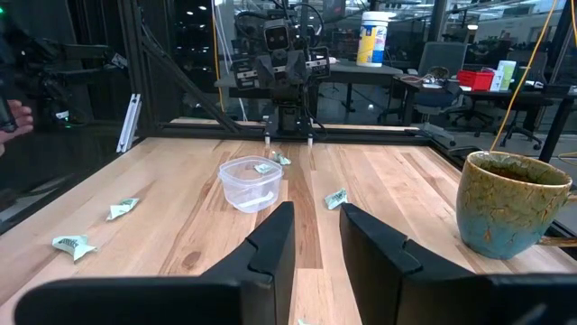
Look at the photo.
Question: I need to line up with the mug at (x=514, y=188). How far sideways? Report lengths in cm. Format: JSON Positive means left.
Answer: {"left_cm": -22.3}

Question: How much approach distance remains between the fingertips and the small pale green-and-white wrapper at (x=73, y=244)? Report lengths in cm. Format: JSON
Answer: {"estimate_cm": 19.0}

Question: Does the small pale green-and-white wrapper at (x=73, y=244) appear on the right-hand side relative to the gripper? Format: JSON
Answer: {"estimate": false}

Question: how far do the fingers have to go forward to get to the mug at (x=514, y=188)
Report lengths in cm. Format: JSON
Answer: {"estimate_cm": 18.4}

